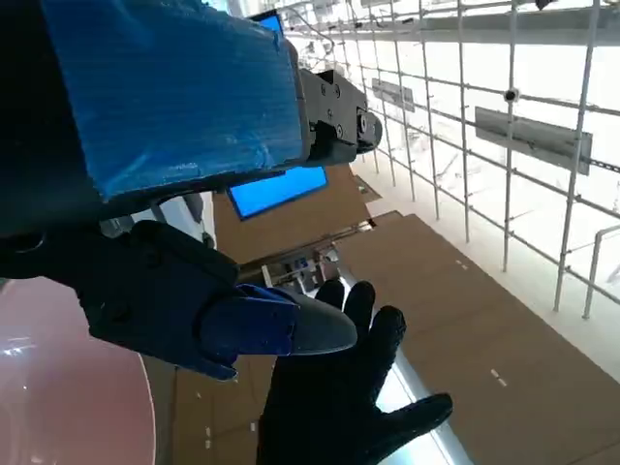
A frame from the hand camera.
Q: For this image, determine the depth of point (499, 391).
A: 1.87 metres
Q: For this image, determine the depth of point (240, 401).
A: 2.23 metres
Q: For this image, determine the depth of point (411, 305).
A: 2.42 metres
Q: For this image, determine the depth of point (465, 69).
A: 3.21 metres
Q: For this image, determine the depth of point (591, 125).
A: 2.26 metres
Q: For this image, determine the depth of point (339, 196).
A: 3.62 metres
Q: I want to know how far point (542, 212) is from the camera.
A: 2.84 metres
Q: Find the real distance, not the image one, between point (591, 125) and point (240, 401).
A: 2.67 metres
